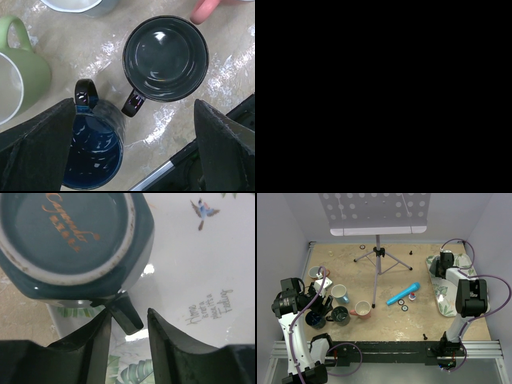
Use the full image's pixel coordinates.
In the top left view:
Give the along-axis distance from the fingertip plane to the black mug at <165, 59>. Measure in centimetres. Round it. 15
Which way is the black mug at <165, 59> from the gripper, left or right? right
